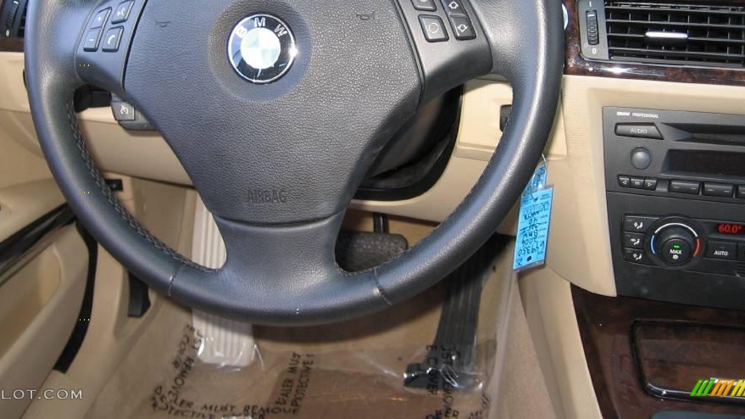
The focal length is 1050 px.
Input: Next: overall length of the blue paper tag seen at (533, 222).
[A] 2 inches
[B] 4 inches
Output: B
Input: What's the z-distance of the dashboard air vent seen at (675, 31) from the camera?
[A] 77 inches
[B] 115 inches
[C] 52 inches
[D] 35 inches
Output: D
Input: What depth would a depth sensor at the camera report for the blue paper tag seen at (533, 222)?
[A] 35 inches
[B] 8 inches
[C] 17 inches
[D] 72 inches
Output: A
